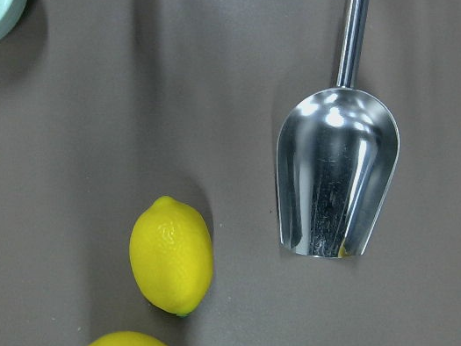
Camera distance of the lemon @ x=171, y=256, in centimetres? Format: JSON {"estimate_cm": 29.9}
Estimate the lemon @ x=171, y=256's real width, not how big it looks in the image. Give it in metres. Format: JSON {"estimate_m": 0.070}
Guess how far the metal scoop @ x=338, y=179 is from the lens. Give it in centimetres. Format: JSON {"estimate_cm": 33.3}
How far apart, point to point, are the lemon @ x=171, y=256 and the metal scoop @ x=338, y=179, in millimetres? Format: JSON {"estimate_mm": 146}
